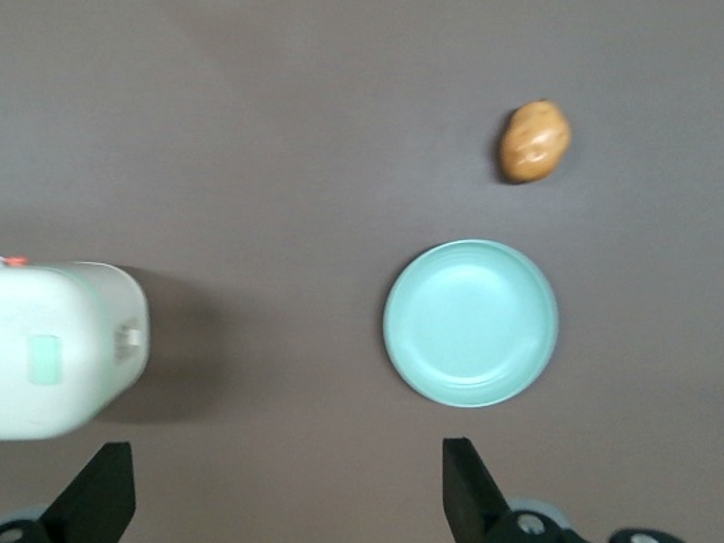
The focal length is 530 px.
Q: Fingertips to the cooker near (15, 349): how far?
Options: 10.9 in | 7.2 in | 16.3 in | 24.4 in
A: 16.3 in
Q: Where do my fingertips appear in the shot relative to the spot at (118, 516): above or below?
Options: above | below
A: above
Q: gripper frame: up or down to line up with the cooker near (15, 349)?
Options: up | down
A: down
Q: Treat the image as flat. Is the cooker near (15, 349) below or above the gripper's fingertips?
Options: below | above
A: above
